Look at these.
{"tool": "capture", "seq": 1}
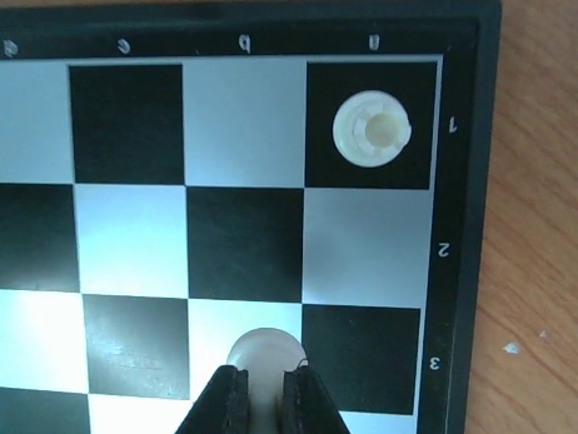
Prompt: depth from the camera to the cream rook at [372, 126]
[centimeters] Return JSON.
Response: {"estimate_cm": 11.7}

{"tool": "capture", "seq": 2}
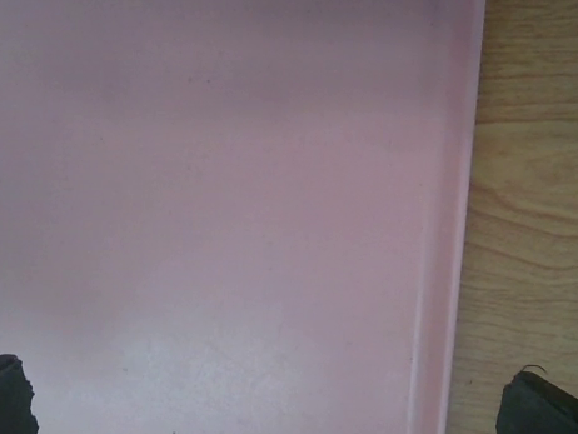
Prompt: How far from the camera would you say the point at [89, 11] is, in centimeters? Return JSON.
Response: {"estimate_cm": 14.5}

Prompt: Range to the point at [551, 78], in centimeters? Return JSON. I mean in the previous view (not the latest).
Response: {"estimate_cm": 13.4}

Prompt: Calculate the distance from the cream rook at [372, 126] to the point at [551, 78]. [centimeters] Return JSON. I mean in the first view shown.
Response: {"estimate_cm": 5.6}

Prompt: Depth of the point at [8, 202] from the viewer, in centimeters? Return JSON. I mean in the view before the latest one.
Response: {"estimate_cm": 13.4}

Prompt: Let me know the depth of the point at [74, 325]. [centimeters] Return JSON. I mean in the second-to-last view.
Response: {"estimate_cm": 13.9}

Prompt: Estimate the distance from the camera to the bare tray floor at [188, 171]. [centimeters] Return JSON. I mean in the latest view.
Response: {"estimate_cm": 15.6}

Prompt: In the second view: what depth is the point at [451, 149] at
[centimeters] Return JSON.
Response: {"estimate_cm": 14.9}

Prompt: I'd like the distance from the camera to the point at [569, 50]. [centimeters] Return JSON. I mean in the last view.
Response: {"estimate_cm": 14.2}

